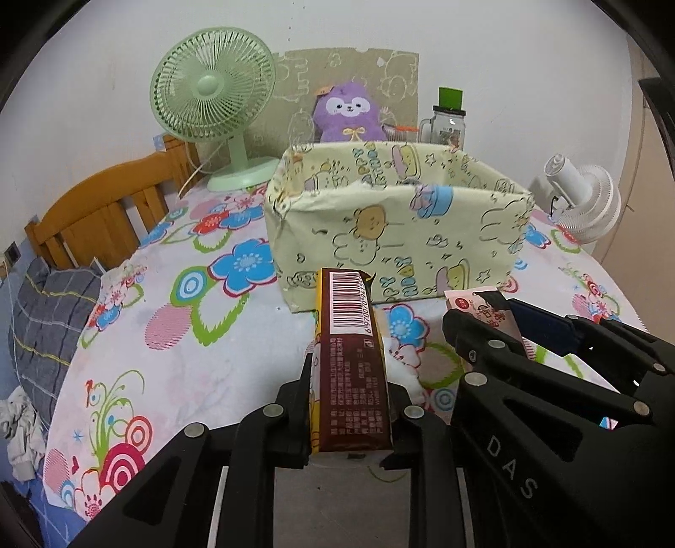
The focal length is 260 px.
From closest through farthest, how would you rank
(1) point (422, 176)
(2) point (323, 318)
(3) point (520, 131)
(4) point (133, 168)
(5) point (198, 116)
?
(2) point (323, 318), (1) point (422, 176), (5) point (198, 116), (4) point (133, 168), (3) point (520, 131)

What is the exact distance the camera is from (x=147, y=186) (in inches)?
20.19

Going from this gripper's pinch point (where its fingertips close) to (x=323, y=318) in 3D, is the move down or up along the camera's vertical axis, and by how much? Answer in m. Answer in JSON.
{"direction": "up", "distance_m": 0.027}

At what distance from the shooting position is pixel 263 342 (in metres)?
0.187

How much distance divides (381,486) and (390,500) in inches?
0.40

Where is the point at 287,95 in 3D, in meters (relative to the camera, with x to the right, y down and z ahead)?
(-0.122, -0.459, 0.462)

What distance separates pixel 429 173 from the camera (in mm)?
268

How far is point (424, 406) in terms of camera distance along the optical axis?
146mm

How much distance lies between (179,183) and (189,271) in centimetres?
44.1

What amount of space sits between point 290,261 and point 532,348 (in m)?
0.199

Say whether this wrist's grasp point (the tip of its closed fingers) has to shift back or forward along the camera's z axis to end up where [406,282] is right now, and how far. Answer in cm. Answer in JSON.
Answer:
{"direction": "forward", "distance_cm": 5.9}

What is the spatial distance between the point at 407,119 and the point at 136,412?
2.386ft

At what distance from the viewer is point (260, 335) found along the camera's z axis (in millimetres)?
192

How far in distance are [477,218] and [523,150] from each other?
746 mm

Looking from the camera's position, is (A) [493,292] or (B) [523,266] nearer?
(A) [493,292]

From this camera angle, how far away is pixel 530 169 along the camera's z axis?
1.992 ft

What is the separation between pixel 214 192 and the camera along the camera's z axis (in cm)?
44.1

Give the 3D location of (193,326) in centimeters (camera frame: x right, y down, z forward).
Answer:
(-12.8, 2.8, 20.0)

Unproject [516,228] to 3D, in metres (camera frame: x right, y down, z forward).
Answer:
(0.134, -0.050, 0.161)

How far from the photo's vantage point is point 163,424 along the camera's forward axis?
0.445 feet

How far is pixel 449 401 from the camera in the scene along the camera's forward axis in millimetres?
146

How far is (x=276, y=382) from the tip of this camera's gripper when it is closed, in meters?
0.059

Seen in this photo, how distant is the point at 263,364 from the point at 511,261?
0.214m

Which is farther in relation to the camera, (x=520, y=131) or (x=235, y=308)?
(x=520, y=131)

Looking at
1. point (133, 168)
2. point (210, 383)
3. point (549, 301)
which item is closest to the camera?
point (210, 383)

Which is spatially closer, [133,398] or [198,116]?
[133,398]

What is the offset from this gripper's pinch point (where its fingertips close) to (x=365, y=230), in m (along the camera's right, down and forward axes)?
(0.016, -0.073, 0.023)
